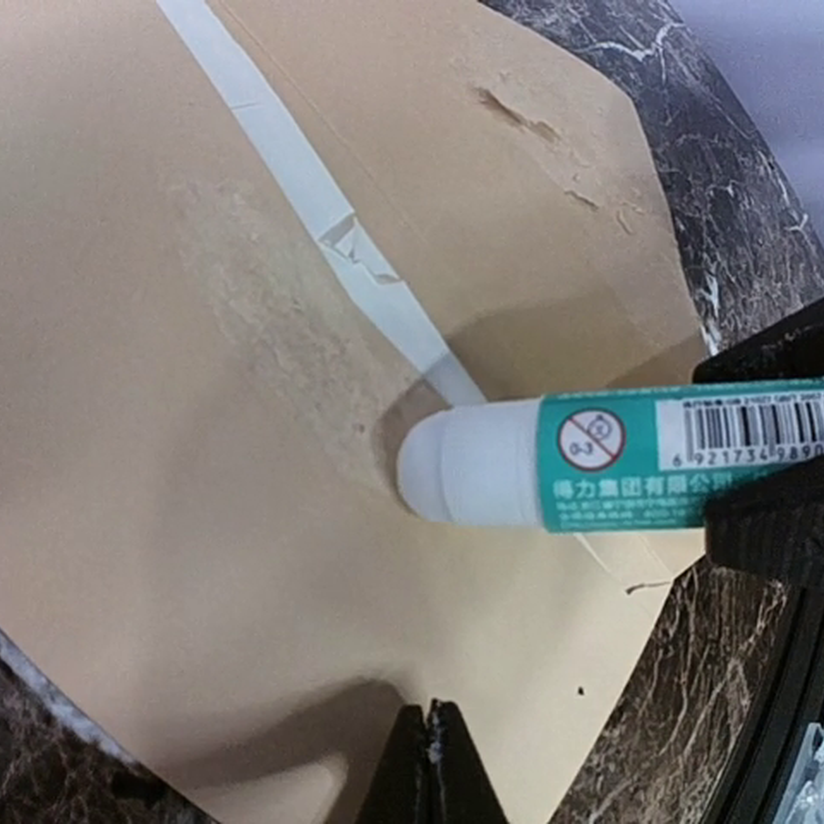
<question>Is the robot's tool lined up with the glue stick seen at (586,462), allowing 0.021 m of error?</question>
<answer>no</answer>
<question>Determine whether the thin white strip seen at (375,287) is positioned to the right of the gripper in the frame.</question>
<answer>no</answer>
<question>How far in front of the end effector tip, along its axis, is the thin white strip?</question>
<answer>0.051 m forward.</answer>
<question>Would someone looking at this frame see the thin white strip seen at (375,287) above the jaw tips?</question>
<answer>Yes.</answer>
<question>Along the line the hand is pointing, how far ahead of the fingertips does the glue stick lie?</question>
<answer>Approximately 0.011 m.</answer>
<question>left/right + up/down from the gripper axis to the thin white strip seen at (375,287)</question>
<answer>0.011 m left; 0.063 m up.</answer>
